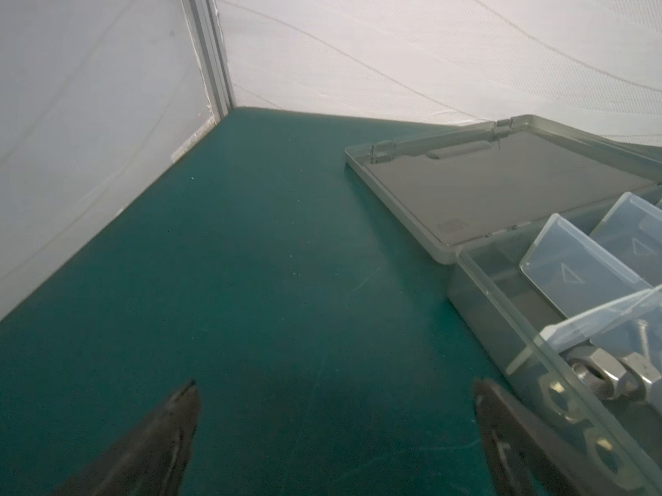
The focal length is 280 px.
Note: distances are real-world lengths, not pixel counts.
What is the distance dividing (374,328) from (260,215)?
152 millimetres

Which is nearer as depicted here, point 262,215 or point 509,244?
point 509,244

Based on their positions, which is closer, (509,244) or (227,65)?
(509,244)

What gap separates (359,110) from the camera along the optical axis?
1.469 ft

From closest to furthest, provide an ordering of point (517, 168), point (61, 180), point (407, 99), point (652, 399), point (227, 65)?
point (652, 399) → point (61, 180) → point (517, 168) → point (407, 99) → point (227, 65)

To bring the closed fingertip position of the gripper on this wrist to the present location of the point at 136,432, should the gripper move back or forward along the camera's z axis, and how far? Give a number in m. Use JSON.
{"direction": "back", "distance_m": 0.024}

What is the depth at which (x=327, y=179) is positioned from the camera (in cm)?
31.4

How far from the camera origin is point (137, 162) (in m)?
0.36

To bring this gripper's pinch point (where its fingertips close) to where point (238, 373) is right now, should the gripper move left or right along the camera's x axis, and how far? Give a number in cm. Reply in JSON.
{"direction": "left", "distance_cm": 5.8}

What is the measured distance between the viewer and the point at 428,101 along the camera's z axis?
417 millimetres

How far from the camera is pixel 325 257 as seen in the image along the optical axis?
23.8 cm

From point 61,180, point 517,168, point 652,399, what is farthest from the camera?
point 517,168

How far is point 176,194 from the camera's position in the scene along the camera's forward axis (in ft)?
0.98

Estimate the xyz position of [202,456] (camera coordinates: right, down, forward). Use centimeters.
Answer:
(-6.7, 10.1, 14.9)

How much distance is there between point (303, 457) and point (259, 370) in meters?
0.05

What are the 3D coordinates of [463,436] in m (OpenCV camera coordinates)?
(0.072, 0.095, 0.152)

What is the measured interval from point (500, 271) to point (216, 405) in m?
0.22

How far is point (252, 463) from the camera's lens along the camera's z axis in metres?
0.15

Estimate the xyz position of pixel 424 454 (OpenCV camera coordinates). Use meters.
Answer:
(0.049, 0.101, 0.147)

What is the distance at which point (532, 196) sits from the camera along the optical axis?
0.28m

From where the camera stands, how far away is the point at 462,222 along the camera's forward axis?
25.0cm

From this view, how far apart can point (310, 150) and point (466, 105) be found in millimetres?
249

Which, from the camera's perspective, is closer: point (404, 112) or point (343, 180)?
point (343, 180)

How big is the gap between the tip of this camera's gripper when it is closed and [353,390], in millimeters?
80

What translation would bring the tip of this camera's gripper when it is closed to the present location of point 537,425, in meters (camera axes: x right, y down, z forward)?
(0.052, -0.006, -0.024)

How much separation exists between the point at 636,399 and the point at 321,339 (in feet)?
0.59

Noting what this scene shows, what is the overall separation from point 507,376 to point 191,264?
0.784ft
